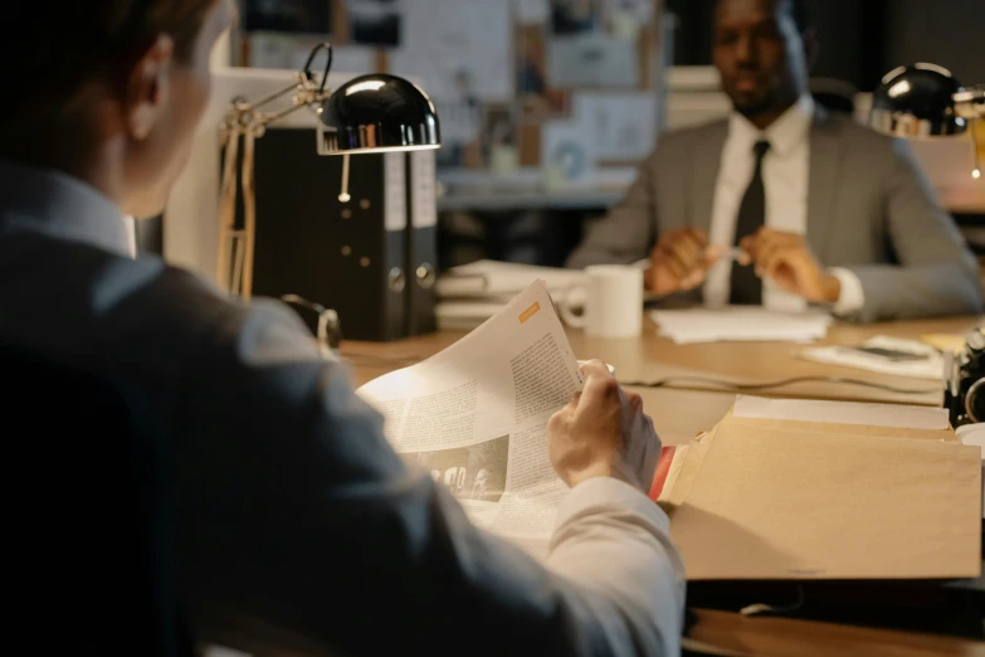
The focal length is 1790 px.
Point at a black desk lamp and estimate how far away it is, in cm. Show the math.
Pixel: (335, 134)
Endpoints: (219, 217), (403, 78)
Apparent size = sqrt((403 - 219)**2 + (217 - 78)**2) = 231 px
True size ~ 28.0 cm
Distance = focal length * true size / apparent size = 1790 * 28.0 / 231 = 217.0 cm
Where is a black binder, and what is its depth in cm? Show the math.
Pixel: (341, 237)
Endpoints: (263, 136), (417, 332)
Apparent size = sqrt((417 - 263)**2 + (332 - 136)**2) = 249 px
True size ~ 37.5 cm
Distance = focal length * true size / apparent size = 1790 * 37.5 / 249 = 269.6 cm
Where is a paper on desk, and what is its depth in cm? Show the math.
Pixel: (489, 417)
Endpoints: (484, 525), (507, 303)
Apparent size = sqrt((507 - 484)**2 + (525 - 303)**2) = 223 px
True size ~ 22.5 cm
Distance = focal length * true size / apparent size = 1790 * 22.5 / 223 = 180.6 cm
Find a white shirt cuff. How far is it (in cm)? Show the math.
Pixel: (608, 501)
Endpoints: (561, 500), (666, 514)
Apparent size = sqrt((666 - 561)**2 + (514 - 500)**2) = 106 px
True size ~ 8.9 cm
Distance = focal length * true size / apparent size = 1790 * 8.9 / 106 = 150.3 cm
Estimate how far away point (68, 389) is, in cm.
126.2
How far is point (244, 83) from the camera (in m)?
2.61
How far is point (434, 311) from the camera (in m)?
2.82
